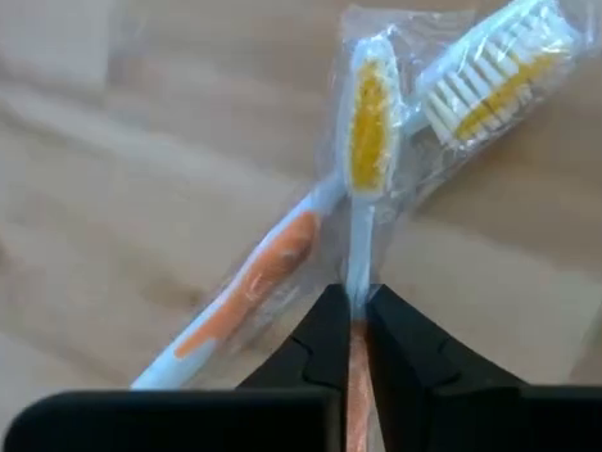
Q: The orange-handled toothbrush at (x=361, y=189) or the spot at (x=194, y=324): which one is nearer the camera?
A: The orange-handled toothbrush at (x=361, y=189) sits closer.
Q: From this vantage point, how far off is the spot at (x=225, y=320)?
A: About 12.0cm.
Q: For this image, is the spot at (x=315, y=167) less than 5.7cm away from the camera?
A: no
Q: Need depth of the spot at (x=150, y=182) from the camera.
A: It's roughly 12.5cm from the lens.
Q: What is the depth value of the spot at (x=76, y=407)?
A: Approximately 3.5cm.
